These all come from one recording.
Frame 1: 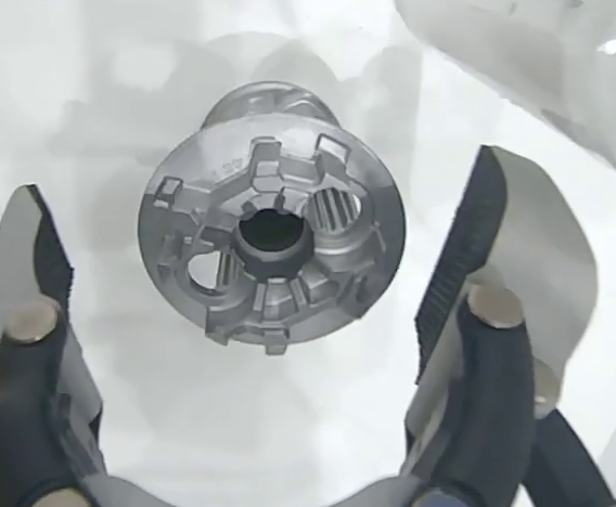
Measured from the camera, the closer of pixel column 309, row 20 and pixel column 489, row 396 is pixel column 489, row 396.
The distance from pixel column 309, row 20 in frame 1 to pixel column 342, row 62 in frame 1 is 1.6 centimetres.
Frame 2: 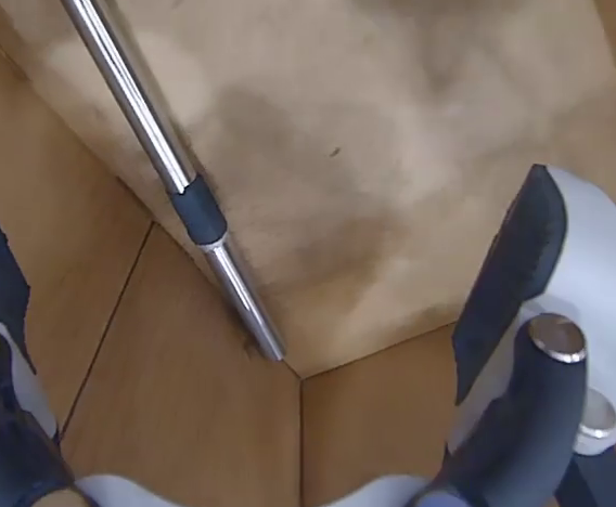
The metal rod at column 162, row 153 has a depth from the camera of 23.0 centimetres.
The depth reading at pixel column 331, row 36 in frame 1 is 14.4 centimetres.
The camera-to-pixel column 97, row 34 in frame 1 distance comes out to 14.0 centimetres.
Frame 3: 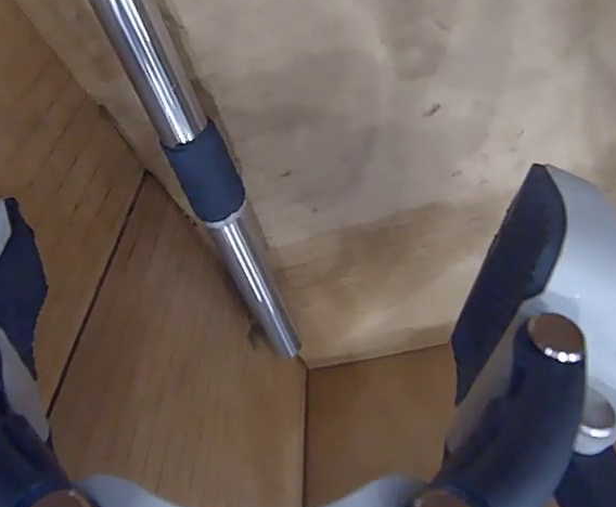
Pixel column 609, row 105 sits 18.6 centimetres from the camera.
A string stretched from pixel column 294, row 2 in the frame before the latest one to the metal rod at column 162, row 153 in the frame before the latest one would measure 8.8 centimetres.
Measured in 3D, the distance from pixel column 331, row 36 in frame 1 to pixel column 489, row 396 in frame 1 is 10.5 centimetres.
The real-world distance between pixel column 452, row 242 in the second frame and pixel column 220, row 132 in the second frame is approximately 13.2 centimetres.
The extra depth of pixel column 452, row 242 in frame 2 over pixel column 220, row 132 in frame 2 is 4.0 centimetres.
